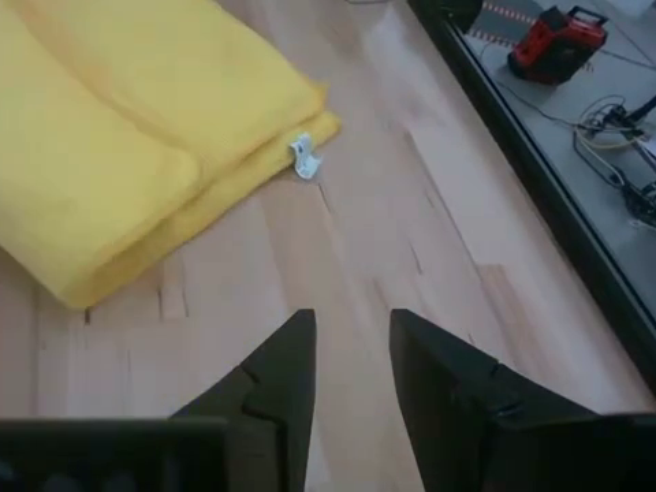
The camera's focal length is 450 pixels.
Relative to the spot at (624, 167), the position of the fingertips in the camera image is lower.
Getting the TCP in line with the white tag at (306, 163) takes 1.3 centimeters left and 1.2 centimeters up.
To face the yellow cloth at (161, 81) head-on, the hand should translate 9.4 centimeters left and 5.6 centimeters up.
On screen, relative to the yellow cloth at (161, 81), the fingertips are lower.
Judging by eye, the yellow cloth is 24.5 centimeters from the camera.
